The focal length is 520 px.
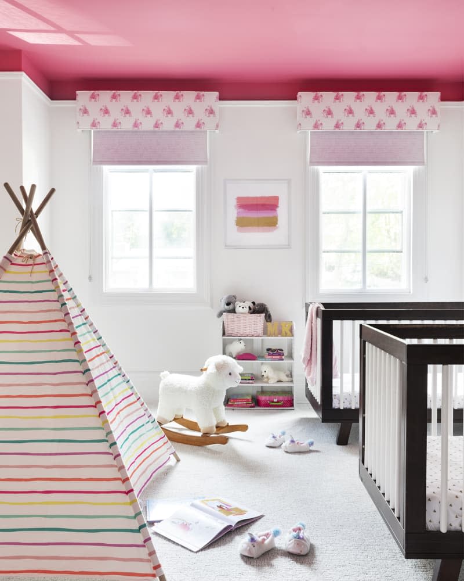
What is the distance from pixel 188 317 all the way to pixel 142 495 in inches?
76.9

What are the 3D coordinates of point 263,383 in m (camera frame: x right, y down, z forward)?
(0.23, 0.68, 3.80)

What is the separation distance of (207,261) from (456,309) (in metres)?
1.83

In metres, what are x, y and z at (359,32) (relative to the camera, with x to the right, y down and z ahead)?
(0.78, -1.58, 3.17)

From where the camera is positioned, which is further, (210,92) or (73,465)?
(210,92)

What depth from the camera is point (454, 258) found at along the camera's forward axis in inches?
160

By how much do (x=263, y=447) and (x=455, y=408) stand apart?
3.54ft

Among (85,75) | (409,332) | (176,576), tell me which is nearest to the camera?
(176,576)

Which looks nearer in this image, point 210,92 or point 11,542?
point 11,542

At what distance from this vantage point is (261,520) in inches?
79.6

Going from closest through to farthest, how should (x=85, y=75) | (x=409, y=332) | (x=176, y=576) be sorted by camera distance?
(x=176, y=576)
(x=409, y=332)
(x=85, y=75)

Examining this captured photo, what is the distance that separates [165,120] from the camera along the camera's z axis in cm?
394

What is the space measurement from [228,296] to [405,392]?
2511 millimetres

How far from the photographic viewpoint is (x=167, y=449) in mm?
2584

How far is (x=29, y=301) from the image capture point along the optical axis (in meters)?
1.84

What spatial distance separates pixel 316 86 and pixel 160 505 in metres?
3.23

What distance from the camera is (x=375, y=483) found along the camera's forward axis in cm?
184

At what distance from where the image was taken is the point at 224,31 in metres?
3.12

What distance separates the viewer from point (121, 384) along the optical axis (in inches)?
92.3

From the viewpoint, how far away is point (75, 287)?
160 inches

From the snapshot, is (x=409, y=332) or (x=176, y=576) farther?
(x=409, y=332)

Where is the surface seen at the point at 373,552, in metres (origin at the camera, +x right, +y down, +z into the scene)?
(0.49, 0.90, 1.78)

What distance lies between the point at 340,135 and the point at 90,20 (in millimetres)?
1963
